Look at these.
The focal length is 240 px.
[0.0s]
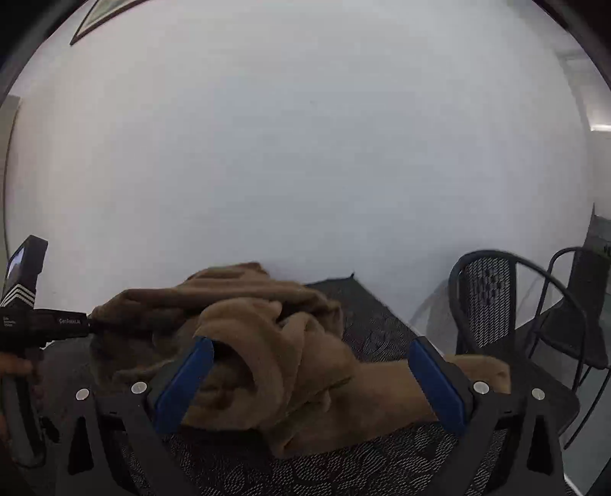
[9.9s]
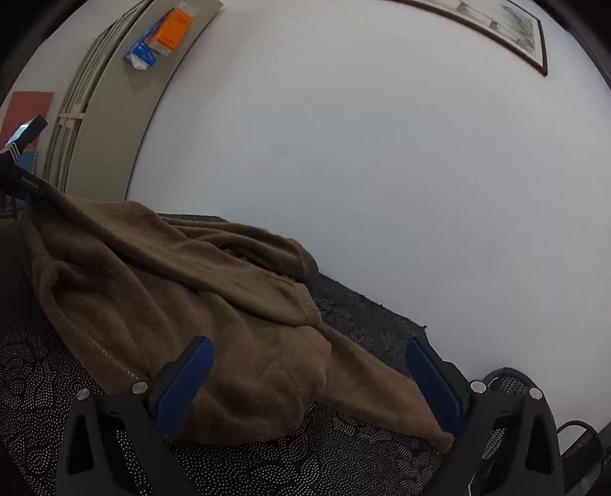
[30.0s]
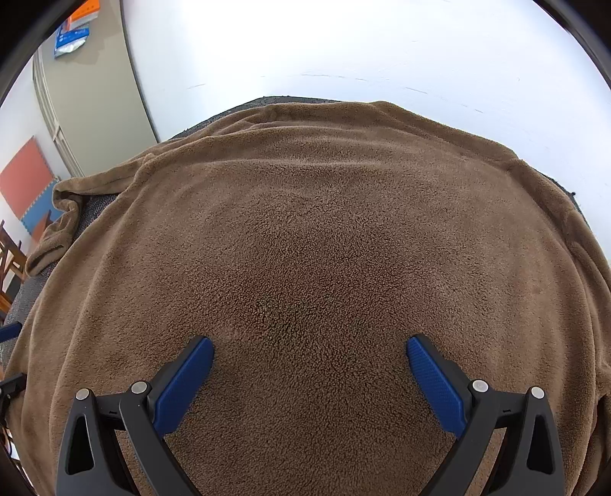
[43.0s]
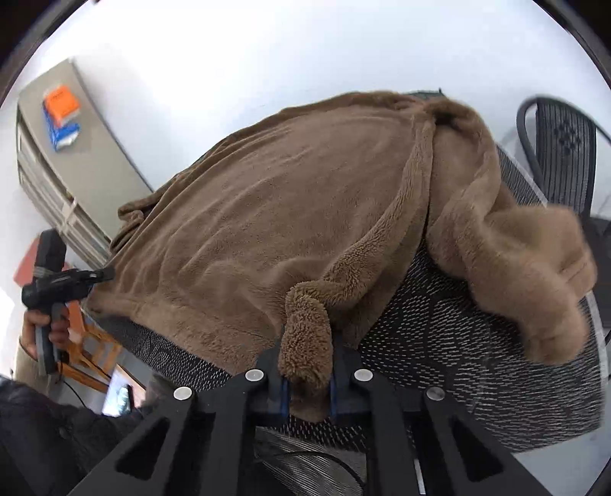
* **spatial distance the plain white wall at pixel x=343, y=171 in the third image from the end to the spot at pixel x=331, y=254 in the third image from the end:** 269 mm.
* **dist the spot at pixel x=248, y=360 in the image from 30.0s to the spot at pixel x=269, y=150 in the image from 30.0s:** 206 mm.
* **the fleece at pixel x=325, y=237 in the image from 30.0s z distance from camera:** 154 mm.
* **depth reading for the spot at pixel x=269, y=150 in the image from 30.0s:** 229 mm.
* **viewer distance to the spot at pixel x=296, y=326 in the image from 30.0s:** 121 mm.
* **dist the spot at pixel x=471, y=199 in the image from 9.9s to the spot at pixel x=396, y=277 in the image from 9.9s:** 351 mm.
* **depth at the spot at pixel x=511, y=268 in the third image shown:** 133 mm.
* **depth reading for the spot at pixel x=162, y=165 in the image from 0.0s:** 404 mm.
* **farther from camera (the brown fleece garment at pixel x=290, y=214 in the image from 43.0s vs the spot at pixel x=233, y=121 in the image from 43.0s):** The spot at pixel x=233, y=121 in the image from 43.0s.
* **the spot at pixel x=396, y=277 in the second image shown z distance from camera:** 709 mm.
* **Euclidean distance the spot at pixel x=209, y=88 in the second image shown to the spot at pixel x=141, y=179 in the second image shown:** 641 mm.
